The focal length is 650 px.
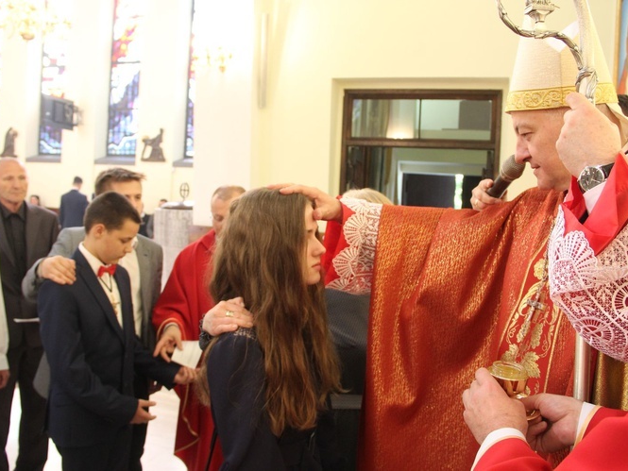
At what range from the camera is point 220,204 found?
3.36m

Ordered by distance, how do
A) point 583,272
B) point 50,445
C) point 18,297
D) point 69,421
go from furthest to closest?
point 50,445 → point 18,297 → point 69,421 → point 583,272

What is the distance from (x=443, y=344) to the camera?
1737 millimetres

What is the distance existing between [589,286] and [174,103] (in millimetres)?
12232

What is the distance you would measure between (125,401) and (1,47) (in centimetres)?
1377

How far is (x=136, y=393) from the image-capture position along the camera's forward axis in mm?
2840

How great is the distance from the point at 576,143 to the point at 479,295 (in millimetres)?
683

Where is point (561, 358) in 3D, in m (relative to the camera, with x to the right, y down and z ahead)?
(0.57, 0.28, 1.48)

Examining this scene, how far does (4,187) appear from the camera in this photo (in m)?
3.68

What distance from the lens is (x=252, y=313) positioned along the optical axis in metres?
1.72

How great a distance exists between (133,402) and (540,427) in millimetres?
1647

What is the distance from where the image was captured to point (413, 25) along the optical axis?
5.93 metres

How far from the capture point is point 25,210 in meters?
3.70

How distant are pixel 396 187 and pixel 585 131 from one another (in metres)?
5.47

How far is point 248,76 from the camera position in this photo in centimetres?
635

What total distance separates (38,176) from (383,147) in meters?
9.42

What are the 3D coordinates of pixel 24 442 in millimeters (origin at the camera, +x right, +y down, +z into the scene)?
(-1522, 1086, 3449)

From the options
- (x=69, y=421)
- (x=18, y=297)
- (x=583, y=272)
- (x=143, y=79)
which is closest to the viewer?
(x=583, y=272)

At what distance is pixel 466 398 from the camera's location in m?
1.25

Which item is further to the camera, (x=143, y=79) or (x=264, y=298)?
(x=143, y=79)

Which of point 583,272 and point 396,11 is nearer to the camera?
point 583,272

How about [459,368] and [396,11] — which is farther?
[396,11]

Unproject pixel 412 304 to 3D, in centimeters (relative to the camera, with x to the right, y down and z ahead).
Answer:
(27, 19, 177)
